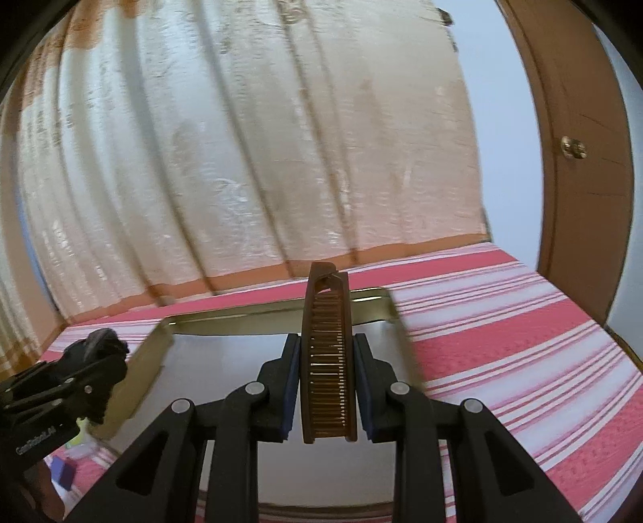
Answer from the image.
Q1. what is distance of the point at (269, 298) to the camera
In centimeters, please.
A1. It's 37.3 cm away.

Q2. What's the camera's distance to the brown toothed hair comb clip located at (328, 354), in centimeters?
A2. Somewhere near 10.7 cm.

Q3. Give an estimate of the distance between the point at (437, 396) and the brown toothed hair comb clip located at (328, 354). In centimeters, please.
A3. Looks like 12.7 cm.

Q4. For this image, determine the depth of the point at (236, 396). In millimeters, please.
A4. Roughly 72 mm from the viewpoint.

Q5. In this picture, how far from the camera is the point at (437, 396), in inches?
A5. 6.7 in.

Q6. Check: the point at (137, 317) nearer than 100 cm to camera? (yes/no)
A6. yes

